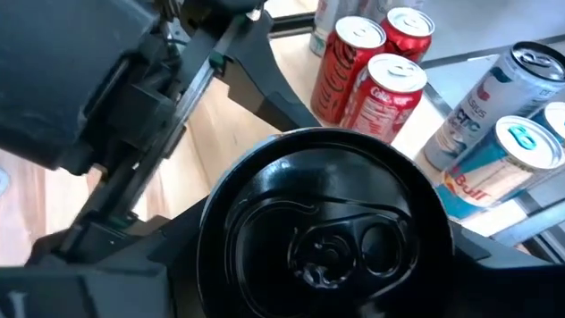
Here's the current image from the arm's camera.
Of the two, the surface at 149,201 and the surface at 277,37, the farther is the surface at 277,37.
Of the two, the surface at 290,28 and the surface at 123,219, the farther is the surface at 290,28.
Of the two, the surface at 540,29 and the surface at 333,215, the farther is the surface at 540,29.
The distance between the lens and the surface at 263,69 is 138 millimetres.
